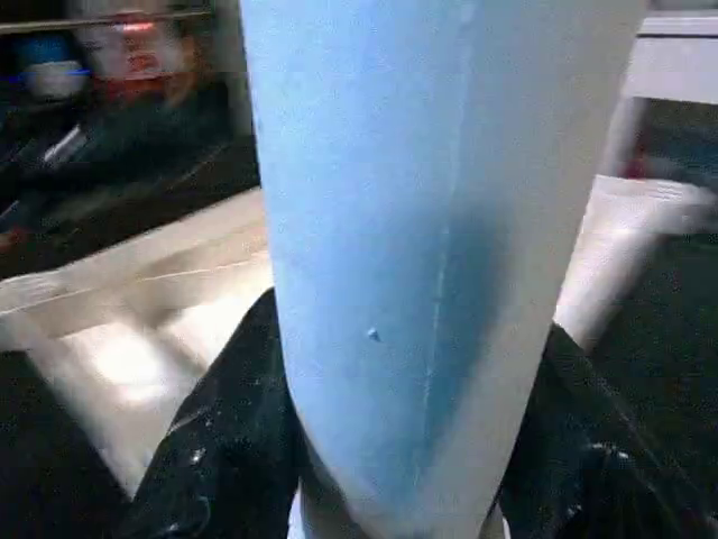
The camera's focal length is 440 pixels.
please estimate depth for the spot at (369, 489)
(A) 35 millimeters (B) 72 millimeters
B
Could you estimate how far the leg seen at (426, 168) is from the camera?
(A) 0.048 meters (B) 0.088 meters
A
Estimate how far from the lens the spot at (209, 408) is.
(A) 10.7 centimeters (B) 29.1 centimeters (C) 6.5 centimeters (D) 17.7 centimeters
C
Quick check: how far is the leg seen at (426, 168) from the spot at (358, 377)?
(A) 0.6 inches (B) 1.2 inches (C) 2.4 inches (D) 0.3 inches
B
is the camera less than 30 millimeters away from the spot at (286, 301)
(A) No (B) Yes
A
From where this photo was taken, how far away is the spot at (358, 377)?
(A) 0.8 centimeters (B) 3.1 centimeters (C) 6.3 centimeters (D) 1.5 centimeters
C
